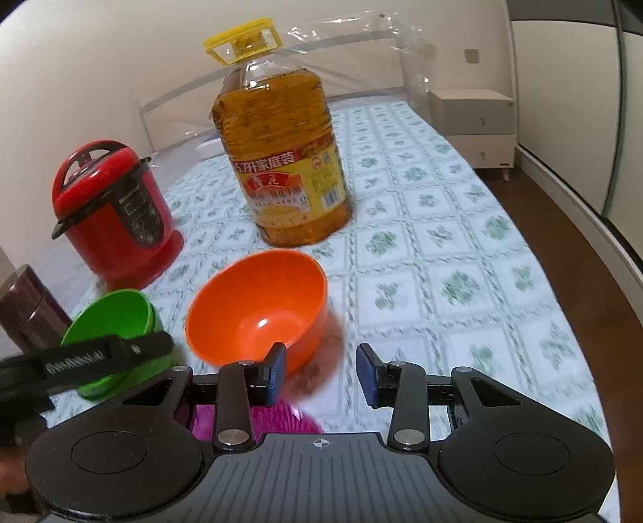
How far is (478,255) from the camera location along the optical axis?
357 millimetres

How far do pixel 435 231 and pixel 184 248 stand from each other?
1.541 feet

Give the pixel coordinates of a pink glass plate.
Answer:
[283,420]

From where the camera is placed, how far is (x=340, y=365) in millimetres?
293

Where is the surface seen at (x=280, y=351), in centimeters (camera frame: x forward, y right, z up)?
(12.0, -1.6, -3.0)

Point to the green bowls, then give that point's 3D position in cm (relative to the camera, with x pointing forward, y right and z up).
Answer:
[117,326], at (34.0, -27.8, -6.6)

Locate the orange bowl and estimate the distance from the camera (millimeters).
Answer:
(257,314), 346 millimeters

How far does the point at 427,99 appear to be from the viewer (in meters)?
1.34

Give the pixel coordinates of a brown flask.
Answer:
[28,314]

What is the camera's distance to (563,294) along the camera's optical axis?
817 mm

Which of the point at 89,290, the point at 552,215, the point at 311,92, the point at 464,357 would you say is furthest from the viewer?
the point at 552,215

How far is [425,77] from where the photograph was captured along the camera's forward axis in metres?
1.30

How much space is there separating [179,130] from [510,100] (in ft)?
6.31

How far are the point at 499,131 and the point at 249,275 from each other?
60.28 inches

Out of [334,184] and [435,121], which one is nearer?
[334,184]

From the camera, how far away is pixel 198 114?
60.18 inches

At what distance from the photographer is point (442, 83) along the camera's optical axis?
52.87 inches

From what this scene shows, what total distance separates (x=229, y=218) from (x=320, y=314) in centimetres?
42.0

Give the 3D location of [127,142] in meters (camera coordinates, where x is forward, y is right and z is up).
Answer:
(1.468, -1.219, 0.861)

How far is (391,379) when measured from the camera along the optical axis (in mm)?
92
